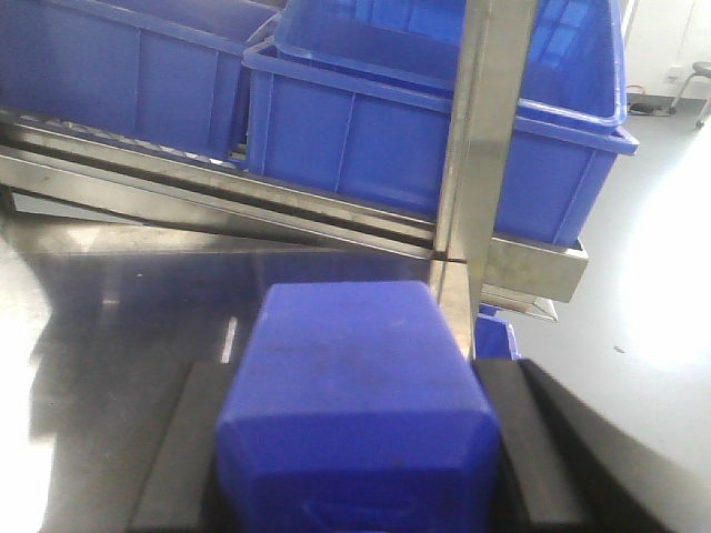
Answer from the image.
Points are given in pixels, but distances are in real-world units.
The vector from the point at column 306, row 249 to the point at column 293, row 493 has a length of 61.5cm.
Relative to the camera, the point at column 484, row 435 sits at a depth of 8.0cm.
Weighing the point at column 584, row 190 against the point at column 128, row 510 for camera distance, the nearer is the point at column 128, row 510.
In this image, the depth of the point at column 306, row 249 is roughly 69.0cm.
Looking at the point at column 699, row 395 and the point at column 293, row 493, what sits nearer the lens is the point at column 293, row 493.
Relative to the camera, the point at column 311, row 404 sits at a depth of 8.0cm.
